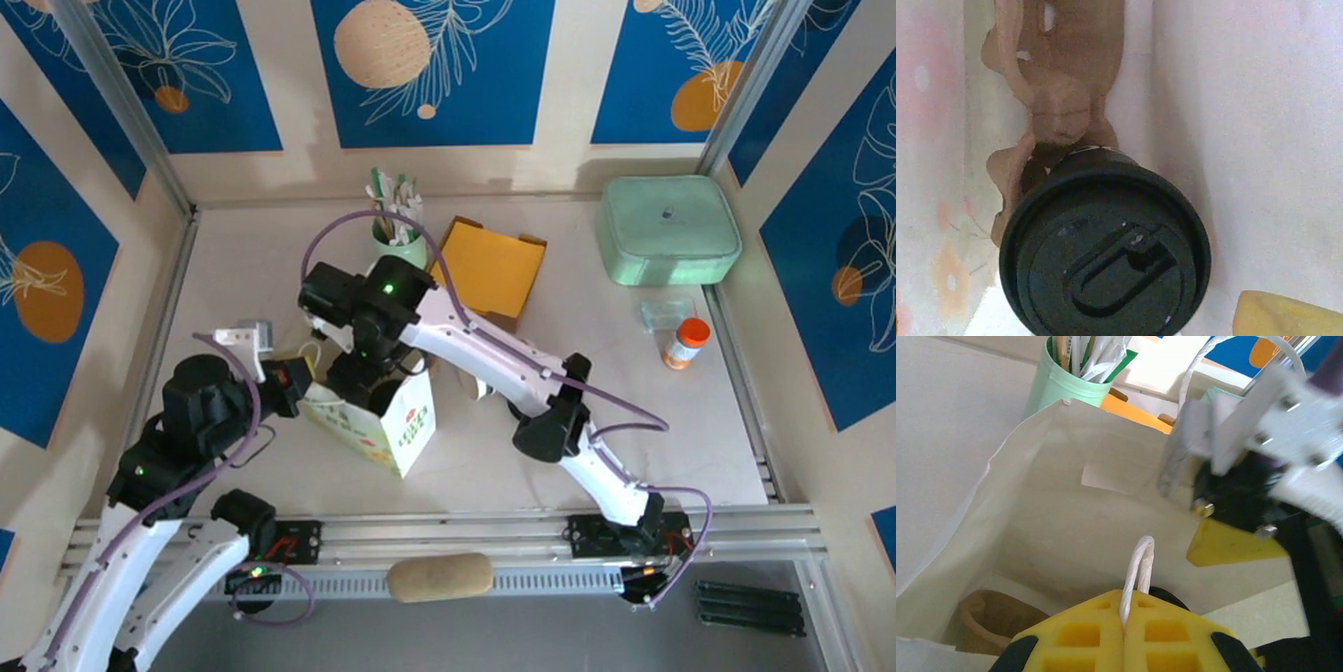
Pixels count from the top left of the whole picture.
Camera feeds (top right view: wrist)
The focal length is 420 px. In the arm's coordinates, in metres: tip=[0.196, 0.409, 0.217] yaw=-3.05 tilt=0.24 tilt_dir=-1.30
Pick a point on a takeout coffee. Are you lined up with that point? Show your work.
Takeout coffee: pixel (1105, 248)
Where the gripper would land: (1073, 215)
Error right in the picture ≈ 0.012 m
Error up in the picture ≈ -0.012 m
Picture right, in the arm's axes = (cos(yaw), sin(yaw)) = (cos(-3.05), sin(-3.05)) = (-0.996, -0.091)
Picture up, in the arm's axes = (-sin(yaw), cos(yaw)) = (0.091, -0.996)
Move = error right * picture right + error up * picture up = 0.012 * (-0.996, -0.091) + (-0.012) * (0.091, -0.996) = (-0.013, 0.011) m
Goal = tip + move = (0.196, 0.409) + (-0.013, 0.011) = (0.183, 0.420) m
Length of the move = sqrt((-0.013)^2 + 0.011^2) = 0.017 m
Lined up (within 0.02 m)? 0.017 < 0.02, so yes
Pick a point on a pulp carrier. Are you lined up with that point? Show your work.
Pulp carrier: pixel (1063, 46)
Where the gripper would land: (1073, 215)
Error right in the picture ≈ -0.010 m
Error up in the picture ≈ 0.066 m
Picture right, in the arm's axes = (cos(yaw), sin(yaw)) = (cos(-3.05), sin(-3.05)) = (-0.996, -0.091)
Picture up, in the arm's axes = (-sin(yaw), cos(yaw)) = (0.091, -0.996)
Move = error right * picture right + error up * picture up = -0.010 * (-0.996, -0.091) + 0.066 * (0.091, -0.996) = (0.016, -0.065) m
Goal = tip + move = (0.196, 0.409) + (0.016, -0.065) = (0.212, 0.344) m
Length of the move = sqrt(0.016^2 + (-0.065)^2) = 0.067 m
Lined up (within 0.02 m)? 0.067 >= 0.02, so no
